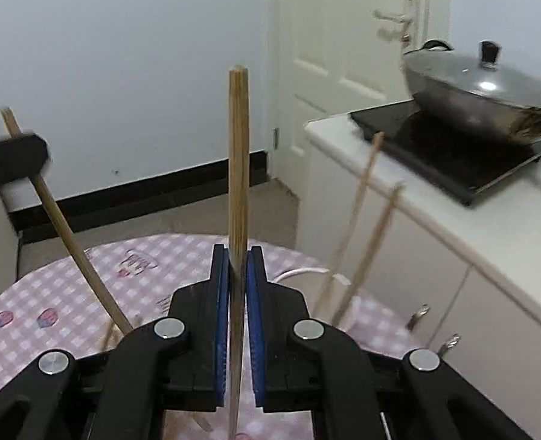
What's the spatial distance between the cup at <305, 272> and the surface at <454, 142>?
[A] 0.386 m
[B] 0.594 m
A
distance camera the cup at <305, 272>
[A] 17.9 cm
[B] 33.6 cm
B
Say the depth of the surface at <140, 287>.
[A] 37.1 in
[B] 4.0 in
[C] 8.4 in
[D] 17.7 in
D
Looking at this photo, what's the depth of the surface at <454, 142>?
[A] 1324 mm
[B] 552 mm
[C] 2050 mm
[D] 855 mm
B
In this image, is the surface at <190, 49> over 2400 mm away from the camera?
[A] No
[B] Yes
A
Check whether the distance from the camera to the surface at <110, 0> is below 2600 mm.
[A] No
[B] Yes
B
